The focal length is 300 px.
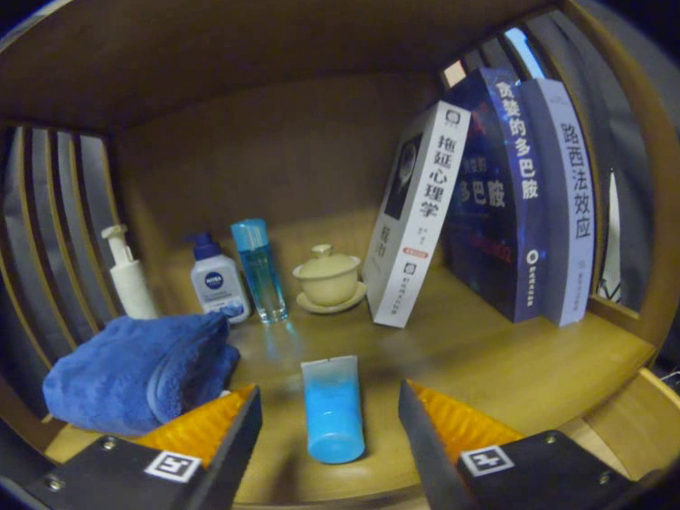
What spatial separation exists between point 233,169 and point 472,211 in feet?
1.02

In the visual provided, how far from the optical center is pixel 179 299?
40.3 centimetres

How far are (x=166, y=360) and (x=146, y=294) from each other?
186 millimetres

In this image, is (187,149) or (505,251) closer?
(505,251)

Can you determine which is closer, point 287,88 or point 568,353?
point 568,353

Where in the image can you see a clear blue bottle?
(259, 269)

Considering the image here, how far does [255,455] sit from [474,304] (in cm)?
26.7

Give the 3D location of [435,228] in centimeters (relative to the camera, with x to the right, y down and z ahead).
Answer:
(8.4, -2.8, 25.2)

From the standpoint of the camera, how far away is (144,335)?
0.688 feet

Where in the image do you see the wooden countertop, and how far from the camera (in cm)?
[497, 363], 18.9 cm

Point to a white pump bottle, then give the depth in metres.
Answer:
[129, 275], 0.287 metres

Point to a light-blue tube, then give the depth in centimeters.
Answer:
(333, 408), 14.3 centimeters

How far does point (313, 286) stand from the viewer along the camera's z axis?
0.32m

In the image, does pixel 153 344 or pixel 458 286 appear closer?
pixel 153 344

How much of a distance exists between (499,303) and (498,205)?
0.11 m

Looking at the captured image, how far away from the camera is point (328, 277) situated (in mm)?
315

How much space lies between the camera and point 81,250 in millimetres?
251

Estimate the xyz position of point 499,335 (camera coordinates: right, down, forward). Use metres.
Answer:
(0.143, 0.079, 0.227)

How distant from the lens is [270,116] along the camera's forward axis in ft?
1.21

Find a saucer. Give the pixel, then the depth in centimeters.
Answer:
(337, 308), 32.8 centimeters

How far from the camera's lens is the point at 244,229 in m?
0.31

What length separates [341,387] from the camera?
0.544 ft

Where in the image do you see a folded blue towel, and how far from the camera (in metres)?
(139,375), 0.147 metres
